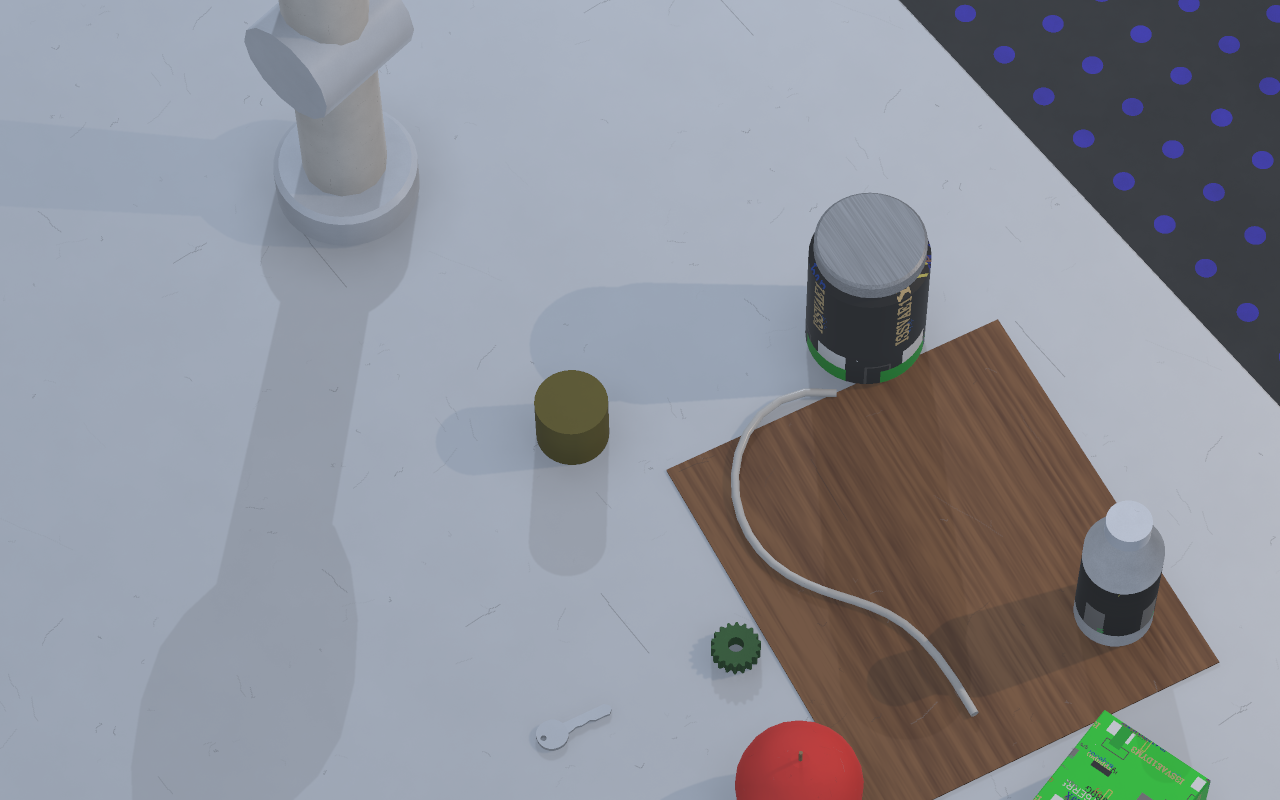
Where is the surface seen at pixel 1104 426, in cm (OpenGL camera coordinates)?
(31.4, -1.8, -299.3)

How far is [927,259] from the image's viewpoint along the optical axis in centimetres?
293.2

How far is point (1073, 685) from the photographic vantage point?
9.498 ft

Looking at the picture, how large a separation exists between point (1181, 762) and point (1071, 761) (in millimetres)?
69

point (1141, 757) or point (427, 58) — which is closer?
point (1141, 757)

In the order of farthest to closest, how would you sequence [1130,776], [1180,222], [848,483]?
[1180,222]
[848,483]
[1130,776]

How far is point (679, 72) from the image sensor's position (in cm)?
314.1

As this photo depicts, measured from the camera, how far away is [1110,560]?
2827 millimetres

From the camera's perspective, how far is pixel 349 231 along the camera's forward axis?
3052 mm

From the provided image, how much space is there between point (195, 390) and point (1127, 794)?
69.9 centimetres

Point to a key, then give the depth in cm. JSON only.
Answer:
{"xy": [562, 730], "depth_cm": 288.1}

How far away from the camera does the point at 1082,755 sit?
110.17 inches

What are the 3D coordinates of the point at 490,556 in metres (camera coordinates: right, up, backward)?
(-0.099, -0.104, -2.949)

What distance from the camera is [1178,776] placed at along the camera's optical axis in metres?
2.790

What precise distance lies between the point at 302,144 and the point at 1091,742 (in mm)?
684

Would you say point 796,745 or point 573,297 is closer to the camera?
point 796,745

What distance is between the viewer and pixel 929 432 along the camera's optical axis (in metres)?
2.991

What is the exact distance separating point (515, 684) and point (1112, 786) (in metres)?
0.400
